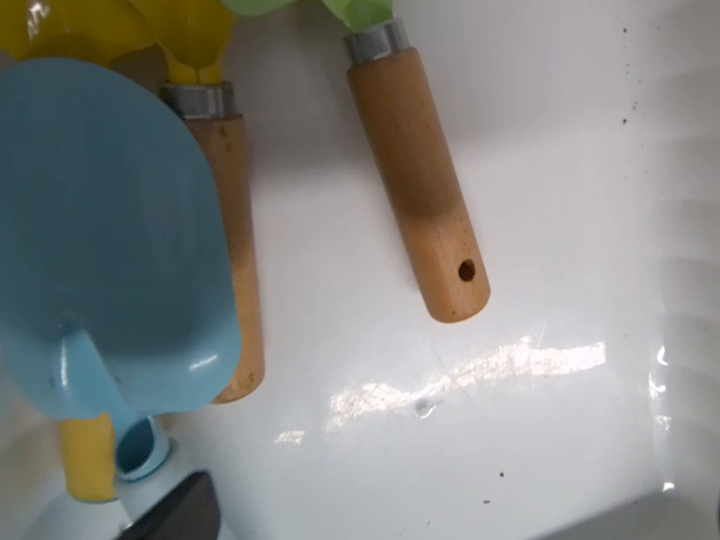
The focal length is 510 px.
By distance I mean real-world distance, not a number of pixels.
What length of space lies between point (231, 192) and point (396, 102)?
0.161 feet

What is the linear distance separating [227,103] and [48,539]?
12.9cm

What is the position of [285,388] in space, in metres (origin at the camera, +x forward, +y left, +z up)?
(0.185, 0.022, -0.036)

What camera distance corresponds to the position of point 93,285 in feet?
0.460

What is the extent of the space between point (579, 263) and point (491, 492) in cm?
8.9

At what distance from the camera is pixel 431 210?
0.146 m

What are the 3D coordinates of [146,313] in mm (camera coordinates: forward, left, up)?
(139, 50, -9)

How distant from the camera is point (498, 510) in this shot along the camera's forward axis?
0.202 m

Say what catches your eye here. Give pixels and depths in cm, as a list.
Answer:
- green shovel (409,165): 14.2 cm

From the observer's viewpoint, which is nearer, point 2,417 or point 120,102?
point 120,102

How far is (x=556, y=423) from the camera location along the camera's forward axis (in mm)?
195

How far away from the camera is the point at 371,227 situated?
0.173 meters

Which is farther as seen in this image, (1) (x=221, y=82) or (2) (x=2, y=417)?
(2) (x=2, y=417)

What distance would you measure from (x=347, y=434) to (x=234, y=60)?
12.2 cm

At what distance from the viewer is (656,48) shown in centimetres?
15.7

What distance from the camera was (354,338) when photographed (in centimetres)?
18.2

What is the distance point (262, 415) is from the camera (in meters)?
0.186
